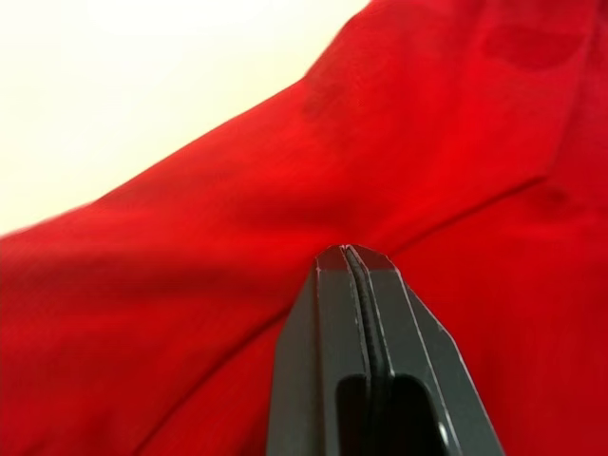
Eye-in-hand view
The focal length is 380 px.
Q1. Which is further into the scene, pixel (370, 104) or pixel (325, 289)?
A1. pixel (370, 104)

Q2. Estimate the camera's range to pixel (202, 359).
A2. 8.4 centimetres

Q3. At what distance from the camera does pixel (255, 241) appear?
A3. 9.7 centimetres

